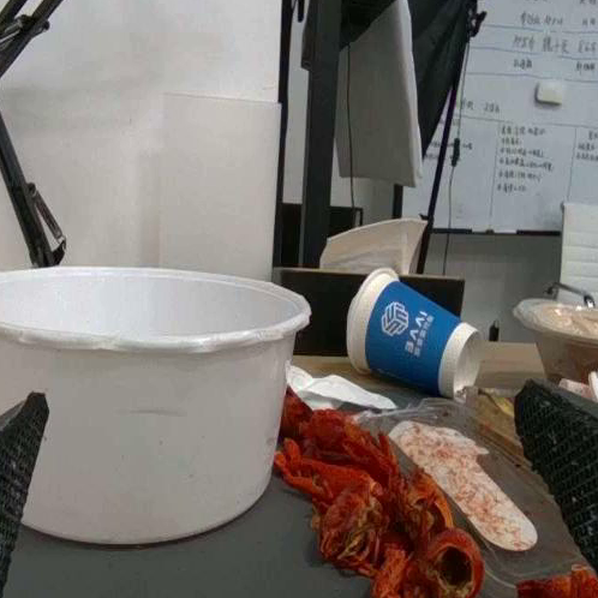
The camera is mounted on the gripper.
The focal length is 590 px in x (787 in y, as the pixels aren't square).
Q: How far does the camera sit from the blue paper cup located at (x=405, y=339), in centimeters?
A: 59.7
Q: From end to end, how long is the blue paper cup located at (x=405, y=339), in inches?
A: 5.4
